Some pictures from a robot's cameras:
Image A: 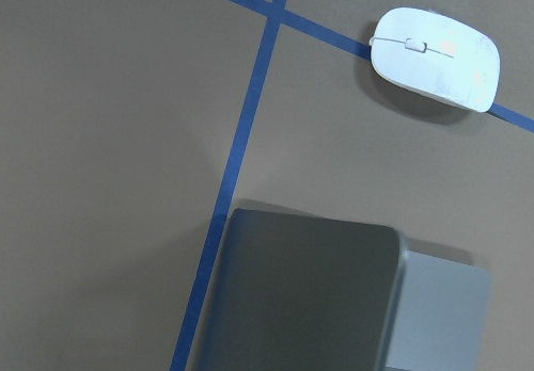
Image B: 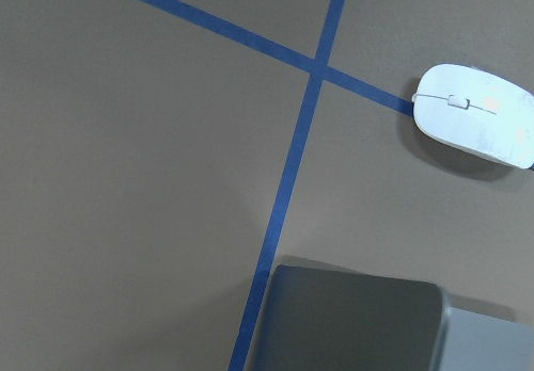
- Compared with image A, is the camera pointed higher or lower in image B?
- Higher.
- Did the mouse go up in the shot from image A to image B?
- No.
